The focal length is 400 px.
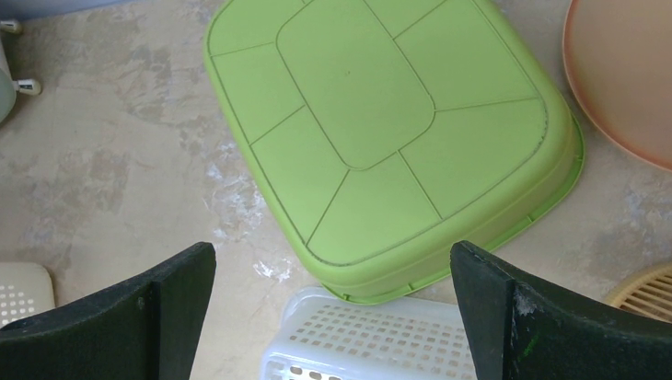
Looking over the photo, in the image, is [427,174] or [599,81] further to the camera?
[599,81]

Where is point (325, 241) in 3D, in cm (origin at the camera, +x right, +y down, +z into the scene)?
(-0.9, 4.2, 31.9)

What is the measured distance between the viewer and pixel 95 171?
54.4 centimetres

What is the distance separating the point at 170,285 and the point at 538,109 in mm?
267

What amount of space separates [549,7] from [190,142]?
0.408 meters

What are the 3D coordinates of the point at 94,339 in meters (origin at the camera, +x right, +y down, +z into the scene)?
(-0.045, 0.028, 0.072)

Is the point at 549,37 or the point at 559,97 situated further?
the point at 549,37

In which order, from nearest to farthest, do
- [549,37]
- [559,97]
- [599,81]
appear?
[559,97], [599,81], [549,37]

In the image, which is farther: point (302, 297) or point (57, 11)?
point (57, 11)

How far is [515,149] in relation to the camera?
280 millimetres

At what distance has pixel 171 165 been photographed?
1.629 ft

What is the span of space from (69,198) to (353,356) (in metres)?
0.485

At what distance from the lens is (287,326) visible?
34.2 centimetres

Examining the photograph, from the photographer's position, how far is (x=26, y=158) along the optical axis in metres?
0.602

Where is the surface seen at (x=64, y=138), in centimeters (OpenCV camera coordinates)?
(-39.5, -7.5, 57.6)

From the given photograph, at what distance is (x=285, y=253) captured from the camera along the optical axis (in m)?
0.423

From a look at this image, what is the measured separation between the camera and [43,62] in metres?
0.618

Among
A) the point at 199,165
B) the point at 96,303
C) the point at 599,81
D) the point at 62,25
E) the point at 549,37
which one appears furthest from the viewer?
the point at 62,25

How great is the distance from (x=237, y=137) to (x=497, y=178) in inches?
8.88

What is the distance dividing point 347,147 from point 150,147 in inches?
12.30

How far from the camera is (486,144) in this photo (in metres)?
0.287

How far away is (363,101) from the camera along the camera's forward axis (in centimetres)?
32.7
